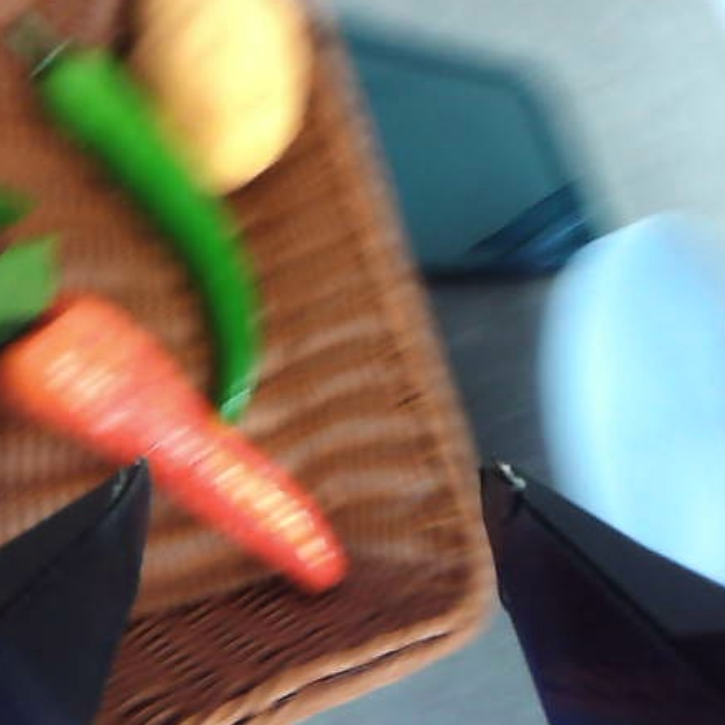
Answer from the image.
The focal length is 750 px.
Suppose a camera move to centre the long green vegetable at (167, 203) is too small. Which side of centre will the long green vegetable at (167, 203) still be on, right or left? Return JSON.
Answer: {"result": "left"}
In the unaltered camera image, is the long green vegetable at (167, 203) to the left or right of the gripper? Return JSON.
Answer: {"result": "left"}
